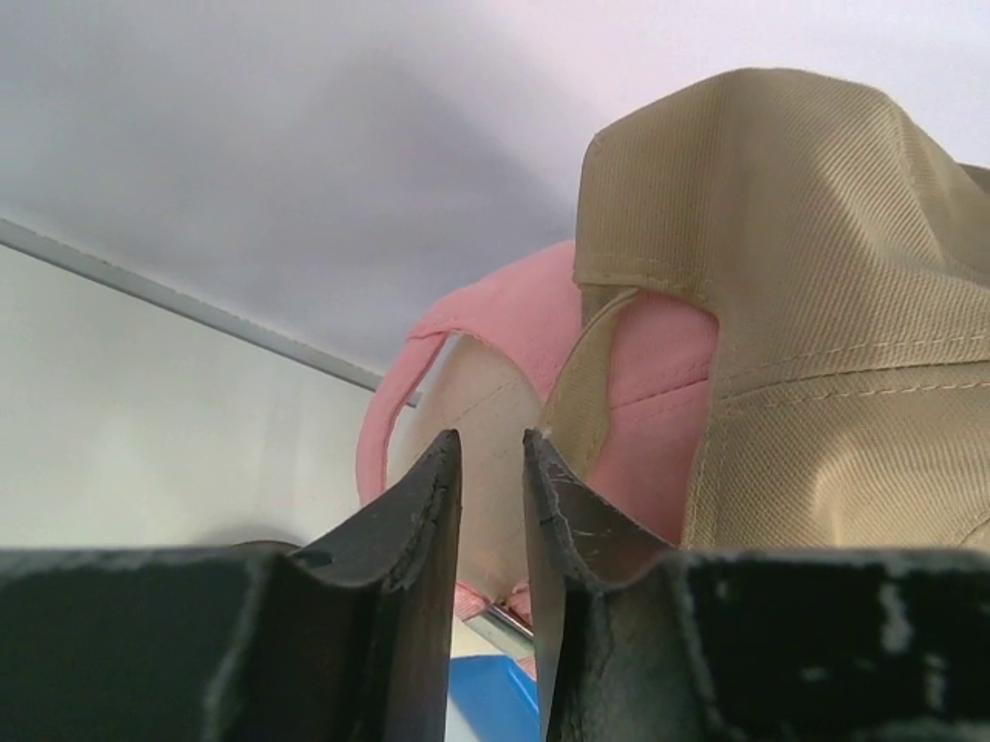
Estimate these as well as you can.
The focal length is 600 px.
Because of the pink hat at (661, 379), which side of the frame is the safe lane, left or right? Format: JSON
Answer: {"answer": "left"}
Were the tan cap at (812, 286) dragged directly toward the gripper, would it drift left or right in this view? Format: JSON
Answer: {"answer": "left"}
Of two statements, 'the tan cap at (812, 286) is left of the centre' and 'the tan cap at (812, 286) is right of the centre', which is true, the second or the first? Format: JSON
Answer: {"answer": "the second"}
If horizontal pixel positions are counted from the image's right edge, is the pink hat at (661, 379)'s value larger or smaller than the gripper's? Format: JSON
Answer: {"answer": "smaller"}
